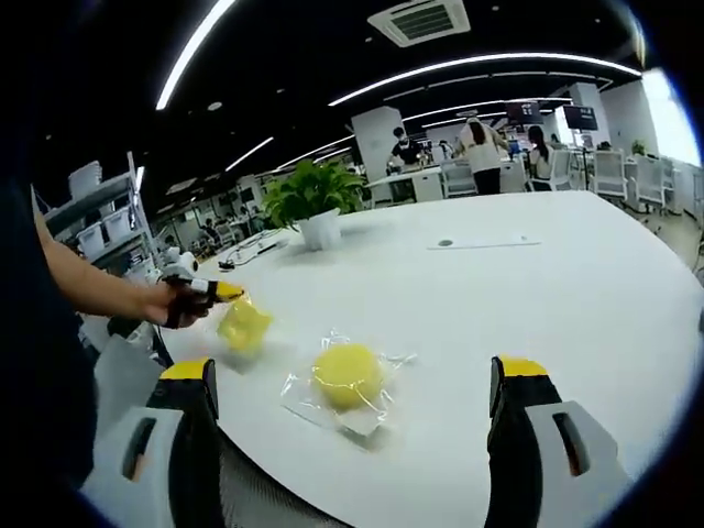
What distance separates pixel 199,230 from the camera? 512.5 centimetres
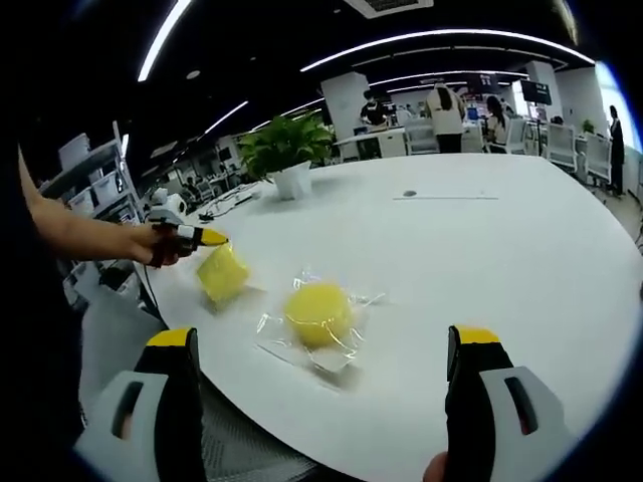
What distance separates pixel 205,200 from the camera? 508.9 centimetres
